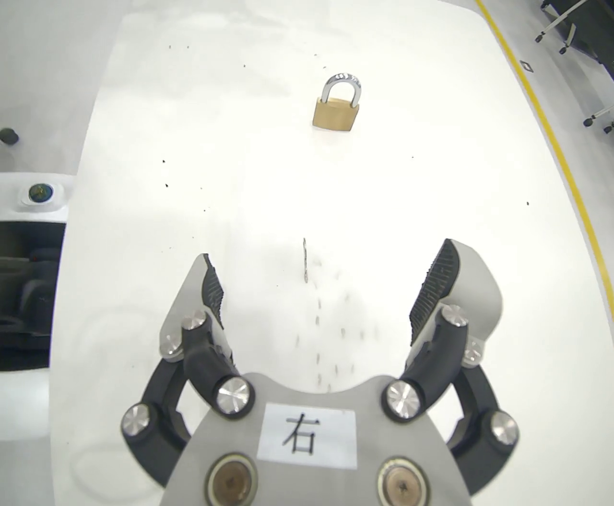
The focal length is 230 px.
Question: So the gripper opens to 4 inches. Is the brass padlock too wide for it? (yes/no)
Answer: no

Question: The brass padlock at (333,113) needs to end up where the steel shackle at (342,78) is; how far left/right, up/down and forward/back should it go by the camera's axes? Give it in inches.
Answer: 0.2 inches right, 0.7 inches up and 1.2 inches back

